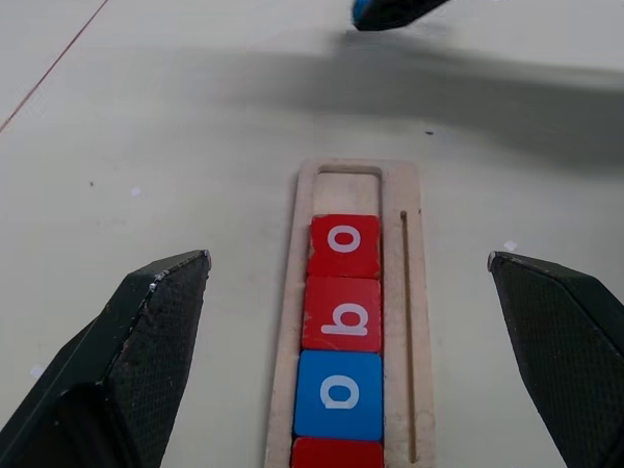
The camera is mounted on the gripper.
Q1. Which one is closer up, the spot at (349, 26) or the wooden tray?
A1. the wooden tray

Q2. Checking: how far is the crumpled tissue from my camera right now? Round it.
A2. I can't find the crumpled tissue in this picture.

